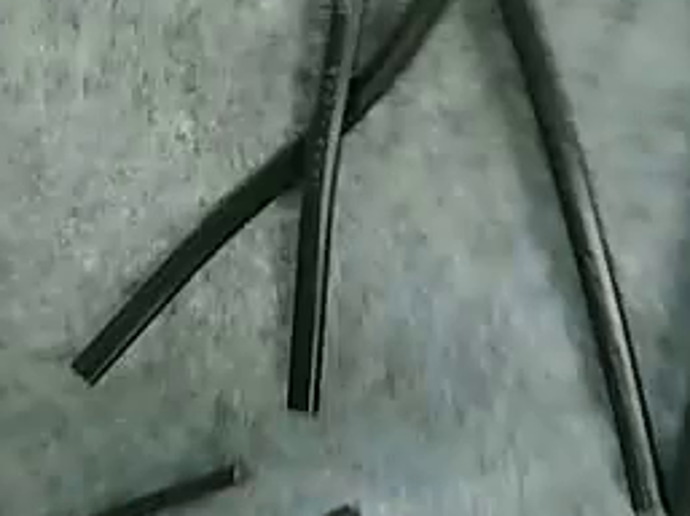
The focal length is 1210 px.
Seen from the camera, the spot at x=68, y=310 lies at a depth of 8.6 inches.
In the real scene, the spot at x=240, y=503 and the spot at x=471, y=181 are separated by 2.7 inches, point to point.
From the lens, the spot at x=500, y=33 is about 7.5 inches away.
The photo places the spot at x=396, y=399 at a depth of 7.8 inches.
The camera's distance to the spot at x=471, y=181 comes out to 7.6 inches.
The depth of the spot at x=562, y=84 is 7.4 inches.
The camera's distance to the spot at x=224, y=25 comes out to 8.1 inches.
